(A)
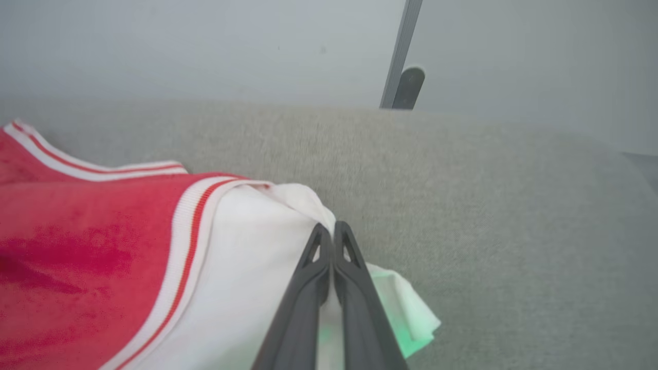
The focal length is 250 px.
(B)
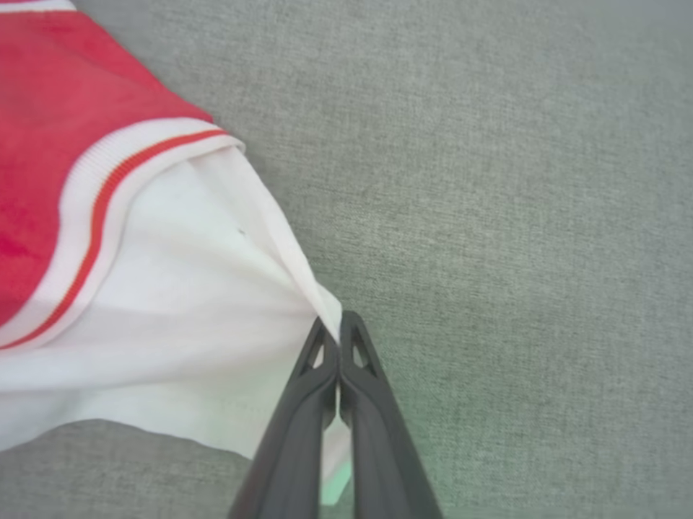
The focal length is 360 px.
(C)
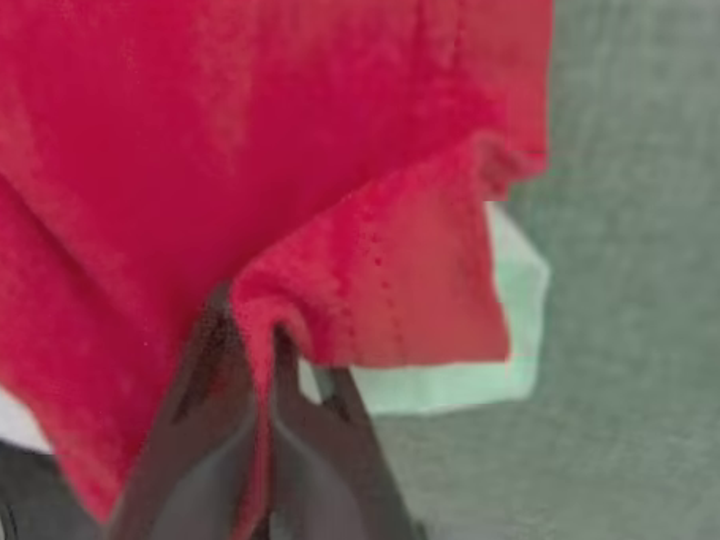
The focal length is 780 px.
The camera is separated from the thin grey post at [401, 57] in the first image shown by forty centimetres.
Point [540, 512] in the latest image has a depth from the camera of fourteen centimetres.
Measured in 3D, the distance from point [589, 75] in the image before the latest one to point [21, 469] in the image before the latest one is thirty centimetres.
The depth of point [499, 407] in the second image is fourteen centimetres.
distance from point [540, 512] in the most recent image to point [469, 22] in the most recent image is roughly eight centimetres
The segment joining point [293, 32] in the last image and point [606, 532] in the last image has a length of ten centimetres.
